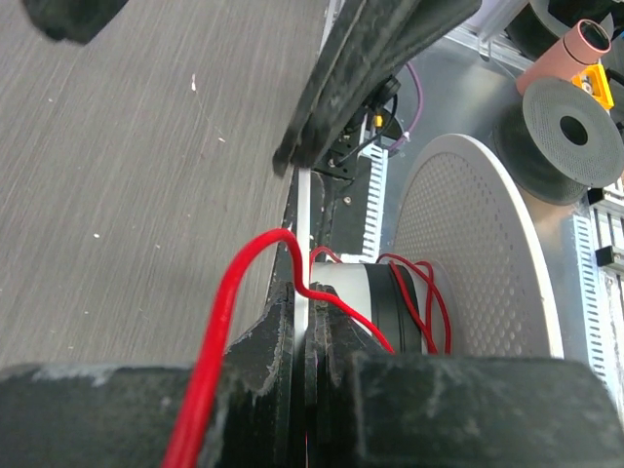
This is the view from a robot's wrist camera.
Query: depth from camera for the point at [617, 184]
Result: about 74.6 centimeters
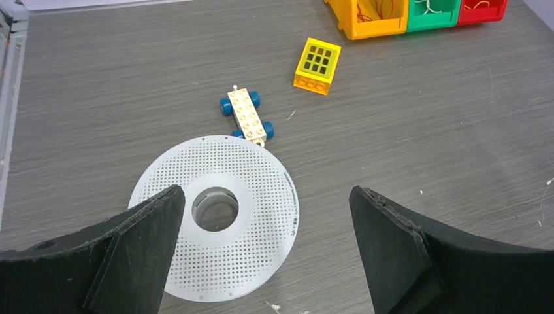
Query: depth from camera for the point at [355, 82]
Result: about 52.7 centimeters
